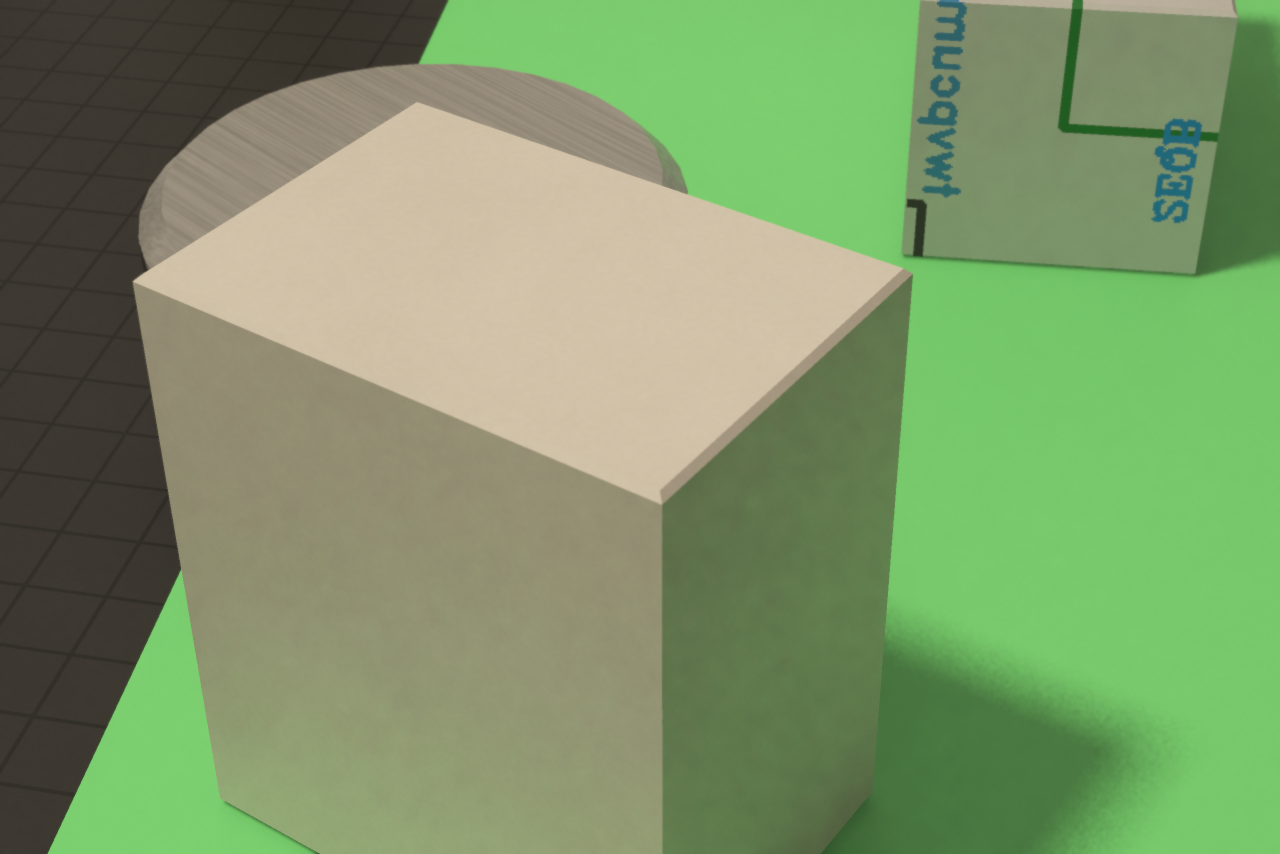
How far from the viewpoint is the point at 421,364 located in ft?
0.736

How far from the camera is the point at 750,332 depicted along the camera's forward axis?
0.750ft

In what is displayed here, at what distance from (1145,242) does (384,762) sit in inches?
7.23

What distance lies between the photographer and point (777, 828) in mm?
261

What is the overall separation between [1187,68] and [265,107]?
0.492 ft

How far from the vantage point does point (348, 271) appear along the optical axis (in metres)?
0.238

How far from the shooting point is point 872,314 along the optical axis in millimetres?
233

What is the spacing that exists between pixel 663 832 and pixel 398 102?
167 millimetres

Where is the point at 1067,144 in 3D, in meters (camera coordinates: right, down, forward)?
(0.072, -0.047, 0.372)

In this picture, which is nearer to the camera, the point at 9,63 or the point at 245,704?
the point at 245,704

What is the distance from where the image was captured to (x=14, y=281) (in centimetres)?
39.1

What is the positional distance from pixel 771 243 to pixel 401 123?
0.051 m

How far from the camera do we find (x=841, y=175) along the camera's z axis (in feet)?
1.355

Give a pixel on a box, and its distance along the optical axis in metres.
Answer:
[529, 504], 0.218 metres

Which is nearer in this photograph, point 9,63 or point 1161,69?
point 1161,69

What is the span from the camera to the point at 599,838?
240mm

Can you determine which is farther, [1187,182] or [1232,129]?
[1232,129]

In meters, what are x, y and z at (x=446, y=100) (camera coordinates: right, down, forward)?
(-0.032, -0.053, 0.364)
